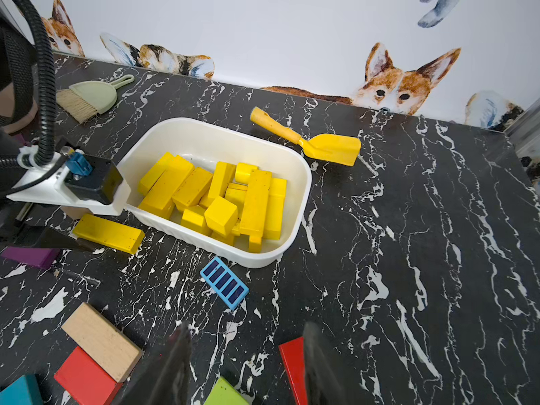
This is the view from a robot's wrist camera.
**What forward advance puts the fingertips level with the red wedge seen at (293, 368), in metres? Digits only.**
0.075

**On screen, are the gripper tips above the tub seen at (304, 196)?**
no

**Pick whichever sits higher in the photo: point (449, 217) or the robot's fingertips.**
point (449, 217)

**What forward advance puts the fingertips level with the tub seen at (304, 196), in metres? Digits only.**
0.190

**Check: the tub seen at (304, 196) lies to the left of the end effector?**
no

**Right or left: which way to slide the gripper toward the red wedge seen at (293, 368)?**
right

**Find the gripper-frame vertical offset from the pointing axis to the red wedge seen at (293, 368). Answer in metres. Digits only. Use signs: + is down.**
0.153

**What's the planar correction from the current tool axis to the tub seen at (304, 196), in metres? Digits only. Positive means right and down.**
0.068, 0.027

